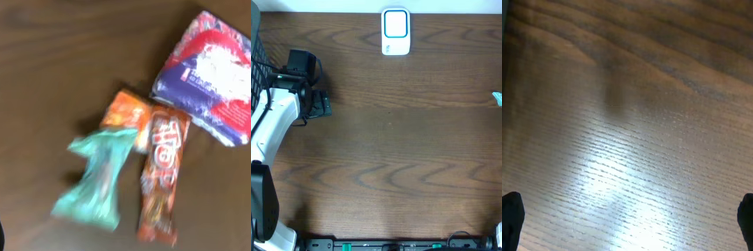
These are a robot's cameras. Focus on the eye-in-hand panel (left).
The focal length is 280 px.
From the camera, how far is the purple pack at column 216, row 79? In inches, please. Round it.
Answer: ~13 inches.
So how far away from us is the surface at column 183, row 224 in this picture? In inches, please. Round it.
Answer: ~15 inches.
Camera-wise, the surface at column 234, row 178 or the teal wrapper at column 94, row 183, which is closer?
Answer: The teal wrapper at column 94, row 183.
How far does the bar at column 159, row 179 lie from the point of view of this shot? In inches, please. Round it.
Answer: ~14 inches.
Depth to the surface at column 15, row 125, please. In inches, please. Round it.
Answer: ~14 inches.
What is the true 3D distance from the purple pack at column 216, row 79 to the surface at column 234, row 32? In inches, please. Round it.
Answer: ~3 inches.
Tell me the distance from the viewpoint to the surface at column 234, row 32. In inches, please. Round it.
Answer: ~14 inches.
Compute the norm of the vector from the bar at column 159, row 179 to the surface at column 234, row 178. In inches, please. Round it.
Answer: ~5 inches.
